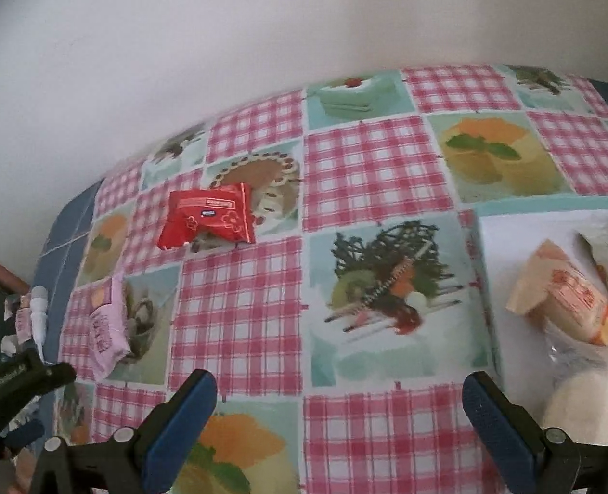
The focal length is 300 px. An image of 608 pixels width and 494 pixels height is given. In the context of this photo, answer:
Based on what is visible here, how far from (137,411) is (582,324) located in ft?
1.118

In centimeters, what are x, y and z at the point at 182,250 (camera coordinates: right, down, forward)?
(-12.5, 0.1, 28.9)

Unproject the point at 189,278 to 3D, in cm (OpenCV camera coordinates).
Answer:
(-10.9, 2.7, 26.5)

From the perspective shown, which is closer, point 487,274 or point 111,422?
point 487,274

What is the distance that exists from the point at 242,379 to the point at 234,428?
37 mm

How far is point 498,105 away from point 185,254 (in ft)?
1.210

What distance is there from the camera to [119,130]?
0.434 metres

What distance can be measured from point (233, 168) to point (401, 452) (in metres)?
0.309

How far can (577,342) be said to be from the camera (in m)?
0.103

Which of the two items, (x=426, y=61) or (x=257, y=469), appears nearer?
(x=257, y=469)

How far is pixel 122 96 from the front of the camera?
379mm

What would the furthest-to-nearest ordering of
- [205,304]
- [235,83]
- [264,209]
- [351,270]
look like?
1. [235,83]
2. [264,209]
3. [205,304]
4. [351,270]

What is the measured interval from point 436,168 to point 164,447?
0.865ft

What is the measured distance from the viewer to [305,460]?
0.151 metres

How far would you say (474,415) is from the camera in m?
0.080

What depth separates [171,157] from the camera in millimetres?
373

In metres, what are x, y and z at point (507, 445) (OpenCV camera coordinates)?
(0.057, 0.055, 0.055)

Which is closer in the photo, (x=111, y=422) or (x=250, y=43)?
(x=111, y=422)

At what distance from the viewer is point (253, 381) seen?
0.631 ft

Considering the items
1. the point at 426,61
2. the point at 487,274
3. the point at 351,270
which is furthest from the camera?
the point at 426,61

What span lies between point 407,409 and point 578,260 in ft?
0.558

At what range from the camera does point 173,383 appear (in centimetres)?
21.3

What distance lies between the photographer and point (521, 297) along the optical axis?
0.426ft
